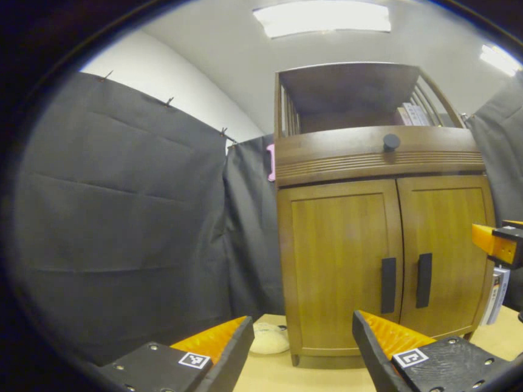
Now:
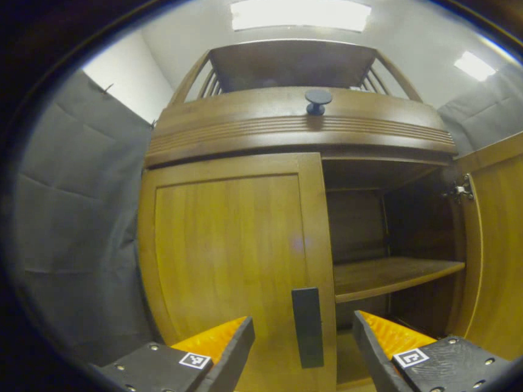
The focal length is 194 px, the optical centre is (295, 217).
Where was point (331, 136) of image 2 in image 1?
moved
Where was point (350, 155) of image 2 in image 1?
moved
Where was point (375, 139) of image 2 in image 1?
moved
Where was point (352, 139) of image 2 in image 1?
moved
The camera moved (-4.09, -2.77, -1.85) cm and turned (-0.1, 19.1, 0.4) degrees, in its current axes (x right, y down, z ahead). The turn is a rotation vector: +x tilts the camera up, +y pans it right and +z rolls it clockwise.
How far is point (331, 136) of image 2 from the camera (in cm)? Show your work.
Match in image 1: it moved, so can't triangulate
Depth ≈ 22.2 cm
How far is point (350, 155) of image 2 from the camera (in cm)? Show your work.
Match in image 1: it moved, so can't triangulate
Depth ≈ 23.3 cm
